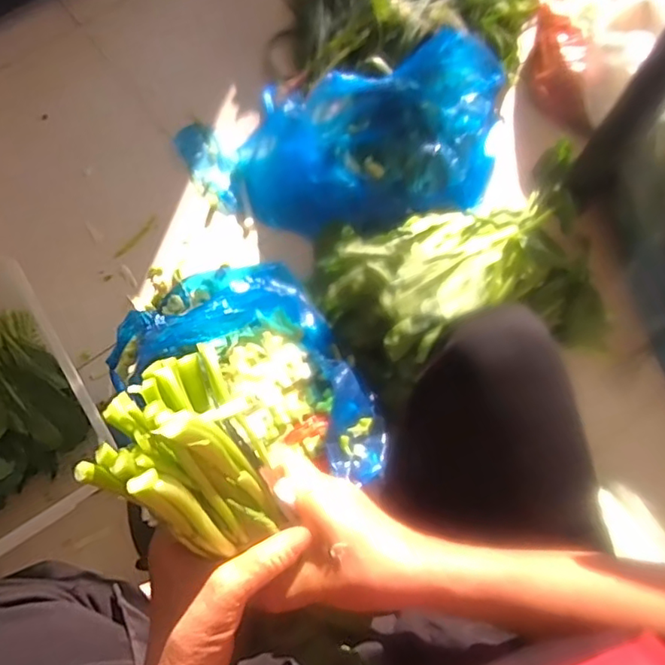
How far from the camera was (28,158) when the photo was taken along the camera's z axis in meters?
1.006

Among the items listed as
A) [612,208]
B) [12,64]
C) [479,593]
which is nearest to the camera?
[479,593]

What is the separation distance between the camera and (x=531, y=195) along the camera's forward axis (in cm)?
95.5

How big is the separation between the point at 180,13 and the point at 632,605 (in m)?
1.181

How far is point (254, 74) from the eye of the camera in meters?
1.040

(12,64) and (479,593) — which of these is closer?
(479,593)

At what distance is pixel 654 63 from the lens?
2.253 feet

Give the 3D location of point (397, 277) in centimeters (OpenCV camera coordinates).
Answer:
(9.2, -7.7, 80.6)

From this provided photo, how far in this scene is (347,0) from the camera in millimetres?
1024

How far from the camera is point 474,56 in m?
0.918

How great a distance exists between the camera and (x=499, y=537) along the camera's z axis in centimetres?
48.7

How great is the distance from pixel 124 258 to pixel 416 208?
490 millimetres

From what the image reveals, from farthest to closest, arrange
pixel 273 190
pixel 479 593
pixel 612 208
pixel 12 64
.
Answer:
pixel 12 64 → pixel 273 190 → pixel 612 208 → pixel 479 593

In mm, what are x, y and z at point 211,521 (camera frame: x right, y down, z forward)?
(-72, 113, 342)

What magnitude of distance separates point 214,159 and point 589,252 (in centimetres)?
64.6

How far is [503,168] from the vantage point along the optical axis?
1.009 meters

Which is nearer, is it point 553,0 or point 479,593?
point 479,593

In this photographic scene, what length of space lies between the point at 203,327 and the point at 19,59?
662mm

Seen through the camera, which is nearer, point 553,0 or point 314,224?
point 314,224

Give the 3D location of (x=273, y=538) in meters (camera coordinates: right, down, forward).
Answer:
(-0.037, 0.129, 0.357)

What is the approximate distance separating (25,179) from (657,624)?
42.18 inches

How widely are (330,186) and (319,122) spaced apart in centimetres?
10.8

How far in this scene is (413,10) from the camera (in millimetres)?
896
